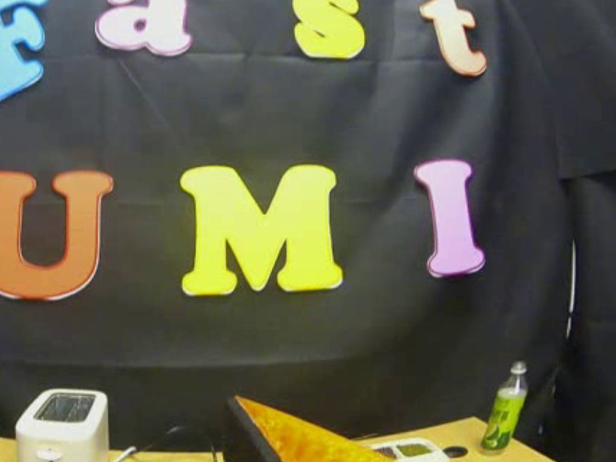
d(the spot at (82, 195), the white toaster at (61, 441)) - 55.1 centimetres.
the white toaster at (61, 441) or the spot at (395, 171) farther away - The spot at (395, 171).
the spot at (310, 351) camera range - 94.5 centimetres.
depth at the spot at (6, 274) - 74.3 centimetres.
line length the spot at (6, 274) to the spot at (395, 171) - 88.1 centimetres.
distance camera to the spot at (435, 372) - 101.1 centimetres.
